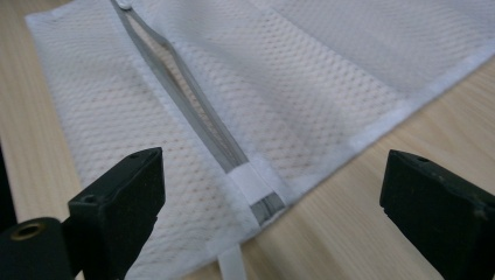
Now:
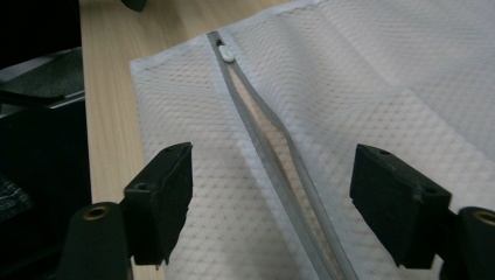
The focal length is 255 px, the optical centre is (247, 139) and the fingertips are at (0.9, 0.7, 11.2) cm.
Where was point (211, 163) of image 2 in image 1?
[109, 79]
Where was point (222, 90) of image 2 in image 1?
[120, 30]
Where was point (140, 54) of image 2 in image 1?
[36, 9]
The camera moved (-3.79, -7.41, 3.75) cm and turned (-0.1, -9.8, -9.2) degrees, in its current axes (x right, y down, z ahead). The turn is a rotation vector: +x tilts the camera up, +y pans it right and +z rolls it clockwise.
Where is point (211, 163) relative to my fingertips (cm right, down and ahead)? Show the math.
In image 1: (109, 79)
Lens distortion: small
With the camera's turn undone = (109, 79) rotated by (0.1, 9.8, 9.2) degrees = (171, 66)
Disparity in y = 66 - 163 = -97 px
Pixels from centre = 66 - 139 = -73 px
Depth = (focal length * move down - pixels from centre * move ahead) / disparity = (255 * (-7.41) - (-73) * 3.75) / (-97) = (-1889.55 - (-273.75)) / (-97) = -1615.8 / (-97) = 16.7 cm
Right of the camera = (x - centre x) * depth / focal length = (211 - 247) * 16.7 / 255 = -2.4 cm
Down from the camera = (y - centre y) * depth / focal length = (163 - 139) * 16.7 / 255 = 1.6 cm
From the fingertips = (right, down, depth) - fingertips = (-2.4, 1.6, 16.7) - (0.9, 0.7, 11.2) = (-3.3, 0.9, 5.5) cm
Between the fingers? no
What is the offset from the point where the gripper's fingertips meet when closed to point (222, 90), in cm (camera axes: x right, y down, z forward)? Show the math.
In image 1: (120, 30)
Lens distortion: small
With the camera's turn undone = (120, 30) rotated by (0.1, 9.8, 9.2) degrees = (188, 22)
Disparity in y = 22 - 90 = -68 px
Pixels from centre = 22 - 139 = -117 px
Depth = (focal length * move down - pixels from centre * move ahead) / disparity = (255 * (-7.41) - (-117) * 3.75) / (-68) = (-1889.55 - (-438.75)) / (-68) = -1450.8 / (-68) = 21.3 cm
Right of the camera = (x - centre x) * depth / focal length = (222 - 247) * 21.3 / 255 = -2.1 cm
Down from the camera = (y - centre y) * depth / focal length = (90 - 139) * 21.3 / 255 = -4.1 cm
From the fingertips = (right, down, depth) - fingertips = (-2.1, -4.1, 21.3) - (0.9, 0.7, 11.2) = (-3.0, -4.8, 10.1) cm
Between the fingers? no
